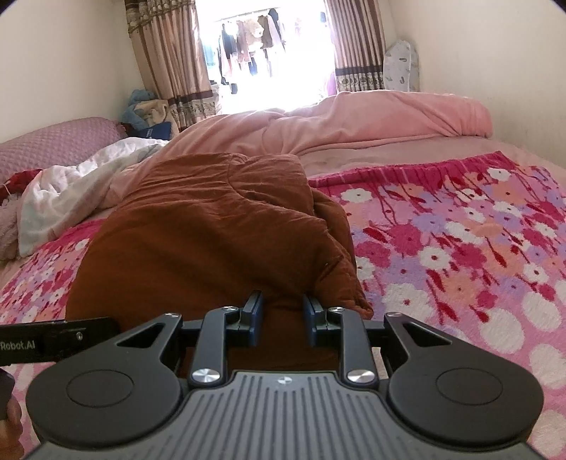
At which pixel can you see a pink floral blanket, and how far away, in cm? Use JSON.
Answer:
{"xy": [460, 248], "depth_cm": 25.2}

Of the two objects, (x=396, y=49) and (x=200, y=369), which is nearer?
(x=200, y=369)

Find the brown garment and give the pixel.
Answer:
(212, 240)

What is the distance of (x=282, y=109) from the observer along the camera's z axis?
0.847 meters

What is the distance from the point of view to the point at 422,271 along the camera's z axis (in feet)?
0.790

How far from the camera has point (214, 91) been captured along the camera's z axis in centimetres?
205.5

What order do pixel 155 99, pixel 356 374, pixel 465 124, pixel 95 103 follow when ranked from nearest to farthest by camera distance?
1. pixel 356 374
2. pixel 465 124
3. pixel 95 103
4. pixel 155 99

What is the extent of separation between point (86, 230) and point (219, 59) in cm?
282.7

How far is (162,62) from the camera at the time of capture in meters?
1.852

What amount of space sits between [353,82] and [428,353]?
2.584m

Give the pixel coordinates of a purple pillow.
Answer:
[60,142]

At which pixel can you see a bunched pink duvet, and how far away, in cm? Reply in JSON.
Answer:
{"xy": [389, 120], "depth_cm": 71.4}

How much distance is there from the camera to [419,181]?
394mm

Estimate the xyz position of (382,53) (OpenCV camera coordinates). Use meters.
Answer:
(0.907, -1.750, 1.885)

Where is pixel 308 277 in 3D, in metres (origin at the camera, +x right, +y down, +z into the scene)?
(0.013, 0.021, 0.148)

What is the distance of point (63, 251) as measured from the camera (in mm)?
466

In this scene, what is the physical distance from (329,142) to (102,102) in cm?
226.3

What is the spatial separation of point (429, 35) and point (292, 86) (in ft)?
5.443

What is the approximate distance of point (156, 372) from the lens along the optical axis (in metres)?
0.054

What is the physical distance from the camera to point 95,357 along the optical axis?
53mm

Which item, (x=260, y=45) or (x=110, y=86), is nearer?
(x=110, y=86)
